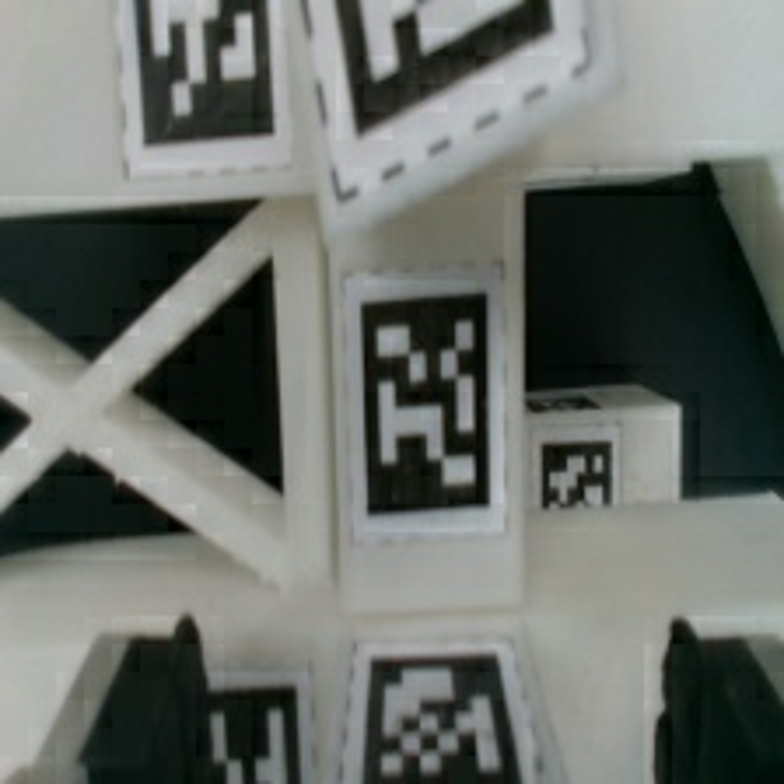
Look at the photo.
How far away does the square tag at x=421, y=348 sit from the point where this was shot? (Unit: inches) 3.4 inches
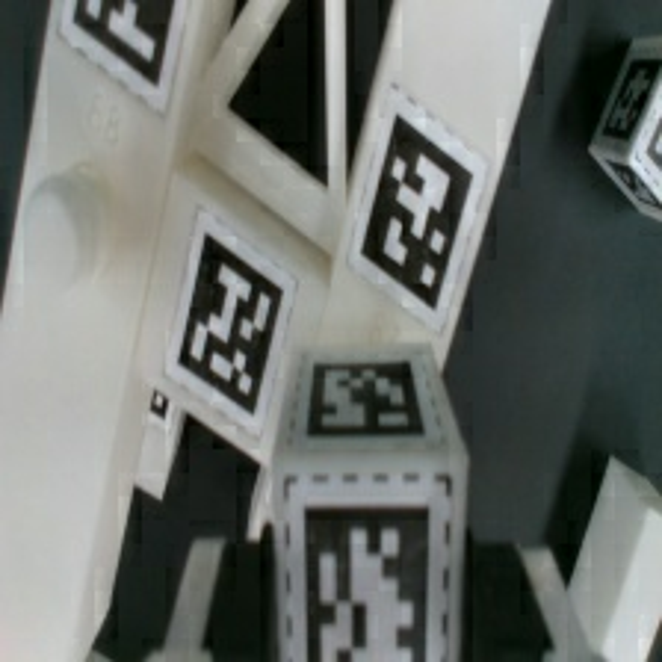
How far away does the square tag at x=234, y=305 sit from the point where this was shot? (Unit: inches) 4.4 inches
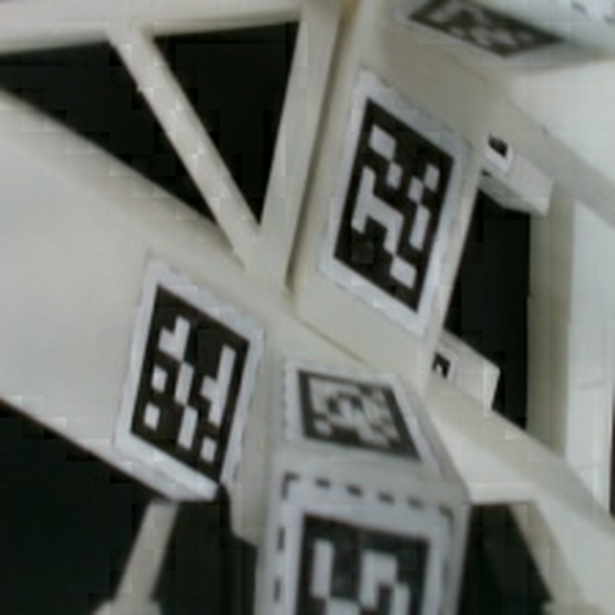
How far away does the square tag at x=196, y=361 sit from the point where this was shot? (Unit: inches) 3.7 inches
